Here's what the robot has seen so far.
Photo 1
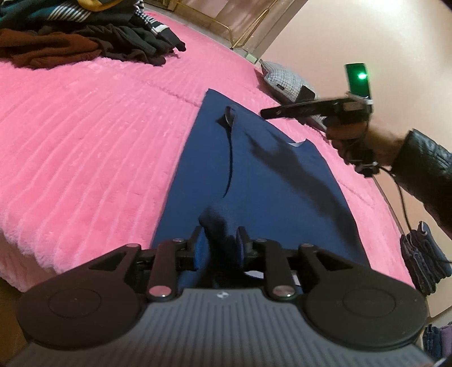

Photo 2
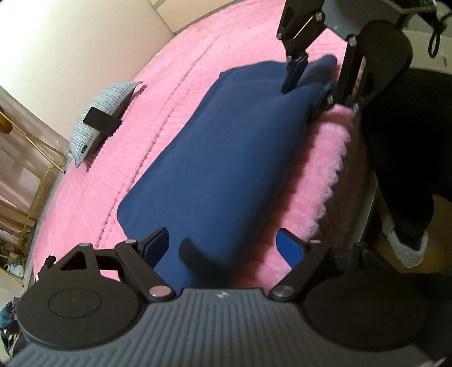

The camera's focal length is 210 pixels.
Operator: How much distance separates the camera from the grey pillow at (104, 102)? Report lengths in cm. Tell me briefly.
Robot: 72.9 centimetres or so.
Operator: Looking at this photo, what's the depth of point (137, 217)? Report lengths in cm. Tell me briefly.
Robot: It's roughly 26.3 centimetres from the lens.
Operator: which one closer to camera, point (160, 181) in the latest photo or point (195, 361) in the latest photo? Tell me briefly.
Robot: Point (195, 361) in the latest photo is closest.
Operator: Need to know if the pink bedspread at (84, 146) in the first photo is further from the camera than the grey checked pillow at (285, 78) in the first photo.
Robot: No.
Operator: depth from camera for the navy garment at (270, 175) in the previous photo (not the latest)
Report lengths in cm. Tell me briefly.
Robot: 32.2 centimetres from the camera.
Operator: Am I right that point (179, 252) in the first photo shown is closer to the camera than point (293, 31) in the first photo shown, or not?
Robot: Yes.
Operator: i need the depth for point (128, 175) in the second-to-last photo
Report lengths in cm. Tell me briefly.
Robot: Estimated at 19.5 centimetres.
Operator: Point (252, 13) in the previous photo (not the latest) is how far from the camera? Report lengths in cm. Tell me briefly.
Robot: It's roughly 140.6 centimetres from the lens.
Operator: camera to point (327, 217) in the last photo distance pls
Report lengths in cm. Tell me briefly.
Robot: 18.8 centimetres or so.
